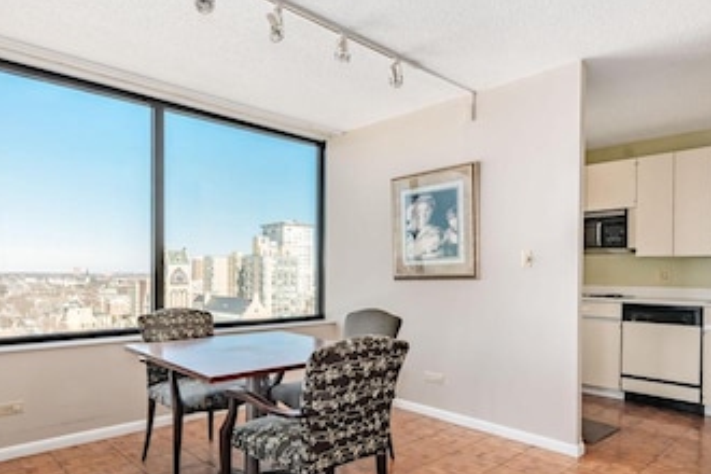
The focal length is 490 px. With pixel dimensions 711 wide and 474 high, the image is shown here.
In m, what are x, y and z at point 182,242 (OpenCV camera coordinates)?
(-1.39, 0.07, 4.14)

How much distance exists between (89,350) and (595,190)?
4683 millimetres

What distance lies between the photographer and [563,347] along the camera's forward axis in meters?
3.13

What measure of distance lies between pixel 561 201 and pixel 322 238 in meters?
2.57

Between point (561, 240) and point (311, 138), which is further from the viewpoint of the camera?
point (311, 138)

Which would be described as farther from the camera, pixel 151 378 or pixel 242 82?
pixel 242 82

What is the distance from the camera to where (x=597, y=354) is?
4508mm

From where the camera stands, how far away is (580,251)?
3141 millimetres

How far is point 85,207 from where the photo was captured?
370 cm

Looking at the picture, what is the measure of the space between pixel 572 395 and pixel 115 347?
10.4 feet

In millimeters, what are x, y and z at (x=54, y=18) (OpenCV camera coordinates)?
(-1614, -1165, 2930)

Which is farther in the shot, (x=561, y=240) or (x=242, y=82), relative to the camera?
(x=242, y=82)

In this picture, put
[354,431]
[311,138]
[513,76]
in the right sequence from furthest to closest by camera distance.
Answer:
[311,138], [513,76], [354,431]

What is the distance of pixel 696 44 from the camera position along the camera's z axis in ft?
9.45

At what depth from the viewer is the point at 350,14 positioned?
9.00ft

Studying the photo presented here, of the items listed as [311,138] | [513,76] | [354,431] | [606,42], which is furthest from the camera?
[311,138]

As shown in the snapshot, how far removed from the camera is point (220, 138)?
14.7ft

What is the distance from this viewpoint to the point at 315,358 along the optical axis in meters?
1.85

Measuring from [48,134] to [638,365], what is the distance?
503cm

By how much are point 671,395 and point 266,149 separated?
425 cm

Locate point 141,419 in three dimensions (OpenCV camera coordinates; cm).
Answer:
(-156, 136, 364)

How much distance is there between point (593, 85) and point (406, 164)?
1563 millimetres

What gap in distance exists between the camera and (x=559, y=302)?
3194 mm
